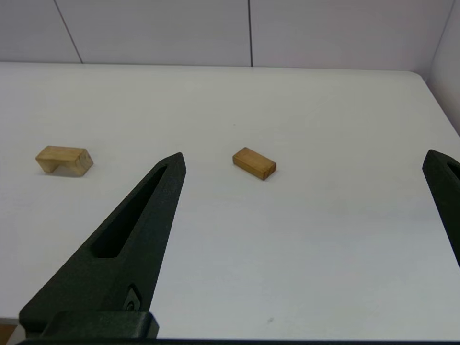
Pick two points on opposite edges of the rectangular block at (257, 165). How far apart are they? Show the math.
Physical span ~ 6.2 cm
Endpoints: (235, 153), (272, 173)
Span in pixels = sqrt((272 - 235)**2 + (173 - 153)**2) = 42 px
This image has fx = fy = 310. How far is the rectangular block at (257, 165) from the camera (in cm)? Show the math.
Depth = focal length * physical span / span in pixels = 310 * 6.2 / 42 = 45.8 cm
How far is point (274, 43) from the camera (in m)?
0.643
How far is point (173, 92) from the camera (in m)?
0.620
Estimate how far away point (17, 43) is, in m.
0.674
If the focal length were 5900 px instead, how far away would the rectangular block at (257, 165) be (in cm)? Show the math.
Depth = focal length * physical span / span in pixels = 5900 * 6.2 / 42 = 871.0 cm
